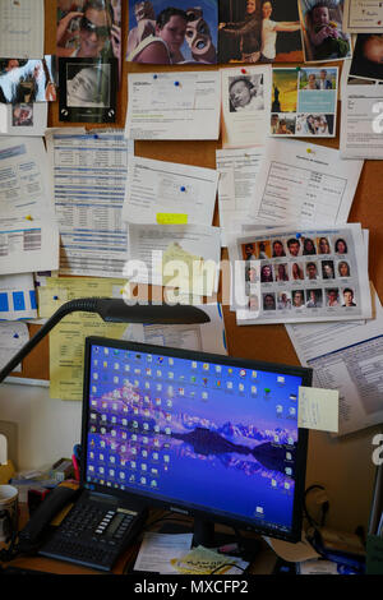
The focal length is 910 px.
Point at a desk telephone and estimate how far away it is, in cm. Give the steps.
Pixel: (82, 527)
Opposite edges: (21, 531), (143, 522)
Size in pixels = √((143 − 21)² + (531 − 522)²) = 122 px
Physical size ≈ 22.8 cm
Depth = focal length × physical size ÷ size in pixels = 910 × 22.8 ÷ 122 = 170.1 cm
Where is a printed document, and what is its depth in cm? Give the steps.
Pixel: (90, 201)
Opposite edges: (86, 134), (95, 276)
Size in pixels = √((95 − 86)² + (276 − 134)²) = 142 px
Physical size ≈ 28.9 cm
Depth = focal length × physical size ÷ size in pixels = 910 × 28.9 ÷ 142 = 185.2 cm
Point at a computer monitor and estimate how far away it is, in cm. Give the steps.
Pixel: (197, 434)
Opposite edges: (84, 388), (304, 480)
Size in pixels = √((304 − 84)² + (480 − 388)²) = 238 px
Physical size ≈ 42.9 cm
Depth = focal length × physical size ÷ size in pixels = 910 × 42.9 ÷ 238 = 164.0 cm
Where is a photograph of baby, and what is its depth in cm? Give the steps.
Pixel: (87, 90)
Opposite edges: (86, 60), (90, 121)
Size in pixels = √((90 − 86)² + (121 − 60)²) = 61 px
Physical size ≈ 12.2 cm
Depth = focal length × physical size ÷ size in pixels = 910 × 12.2 ÷ 61 = 182.0 cm
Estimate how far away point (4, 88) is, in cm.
186.0
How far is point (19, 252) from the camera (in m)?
1.899
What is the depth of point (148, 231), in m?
1.827
